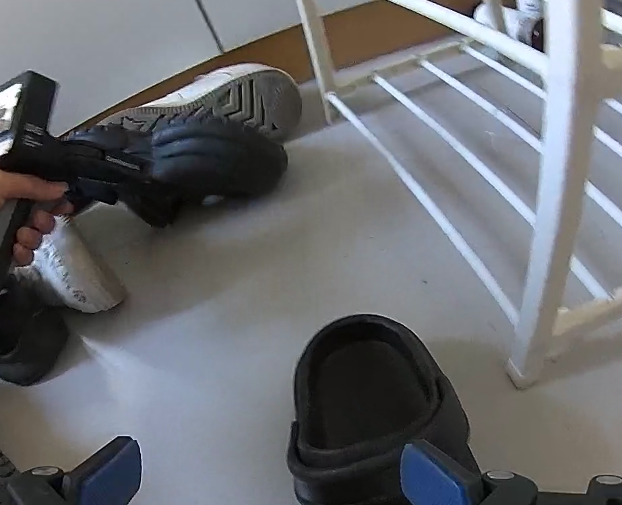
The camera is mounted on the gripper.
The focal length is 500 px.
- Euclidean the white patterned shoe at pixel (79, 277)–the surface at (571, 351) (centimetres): 41.7
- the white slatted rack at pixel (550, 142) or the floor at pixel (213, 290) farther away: floor
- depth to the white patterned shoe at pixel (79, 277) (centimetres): 42.5
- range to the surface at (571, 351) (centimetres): 31.9
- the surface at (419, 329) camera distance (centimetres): 37.7
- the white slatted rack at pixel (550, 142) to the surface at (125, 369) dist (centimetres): 39.8
